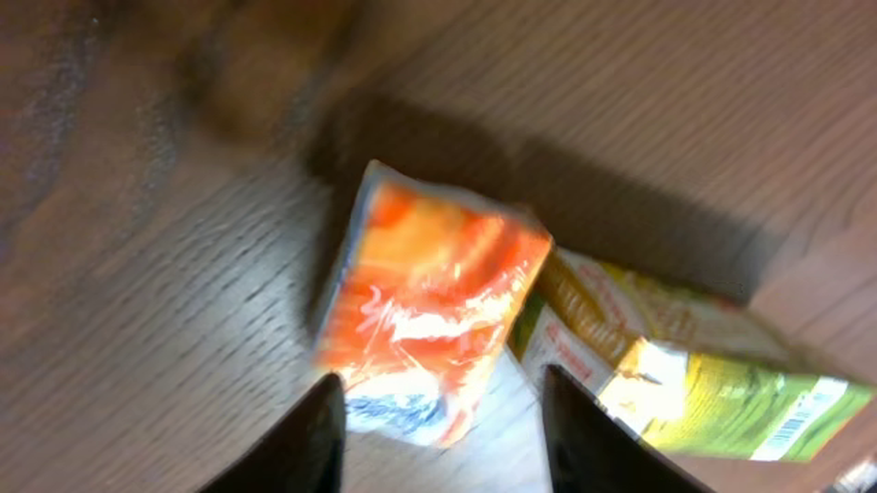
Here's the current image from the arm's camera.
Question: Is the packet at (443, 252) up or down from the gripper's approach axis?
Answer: Shift up.

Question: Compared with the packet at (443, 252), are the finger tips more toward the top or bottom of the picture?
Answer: The finger tips are closer to the bottom edge than the packet at (443, 252).

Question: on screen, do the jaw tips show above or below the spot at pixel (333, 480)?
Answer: The jaw tips appear above the spot at pixel (333, 480) in the image.

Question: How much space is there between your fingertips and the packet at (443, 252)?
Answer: About 3.5 centimeters straight-line.

